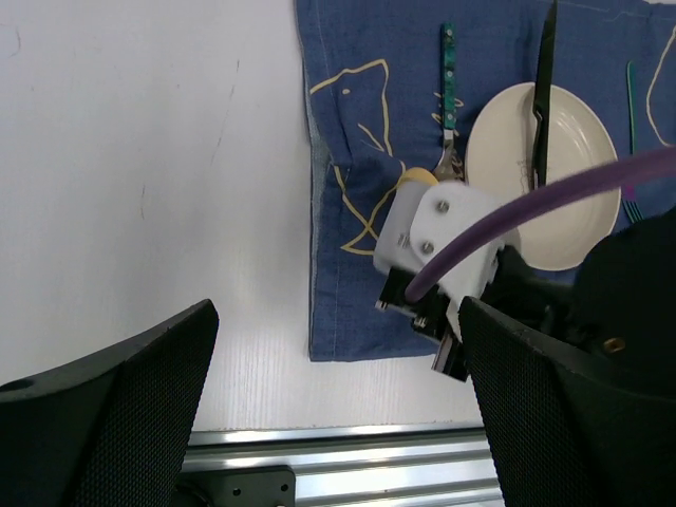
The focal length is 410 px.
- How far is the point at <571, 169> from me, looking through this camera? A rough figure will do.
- From the viewpoint of this photo, the point at <571, 169> is 45 centimeters away.
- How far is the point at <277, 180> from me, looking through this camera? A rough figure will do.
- From the viewpoint of this photo, the point at <277, 180> is 37 centimeters away.
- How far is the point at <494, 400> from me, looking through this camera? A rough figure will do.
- From the viewpoint of this photo, the point at <494, 400> is 11 centimeters away.
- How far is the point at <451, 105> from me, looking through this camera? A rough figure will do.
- From the viewpoint of this photo, the point at <451, 105> is 41 centimeters away.
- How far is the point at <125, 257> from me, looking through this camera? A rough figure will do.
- From the viewpoint of this photo, the point at <125, 257> is 33 centimeters away.
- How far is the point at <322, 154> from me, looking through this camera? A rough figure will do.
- From the viewpoint of this photo, the point at <322, 154> is 38 centimeters away.
